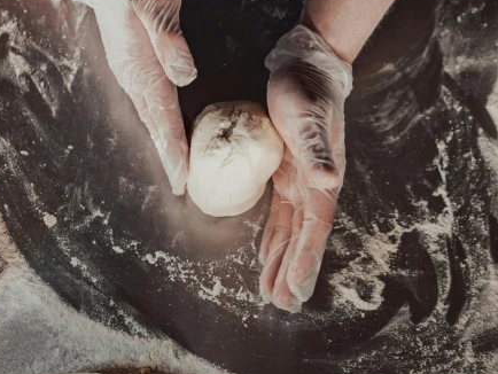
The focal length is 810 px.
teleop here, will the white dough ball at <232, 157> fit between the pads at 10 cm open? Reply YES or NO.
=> YES
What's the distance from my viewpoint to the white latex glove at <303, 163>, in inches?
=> 22.6 in
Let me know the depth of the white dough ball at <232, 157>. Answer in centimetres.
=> 57.4 cm
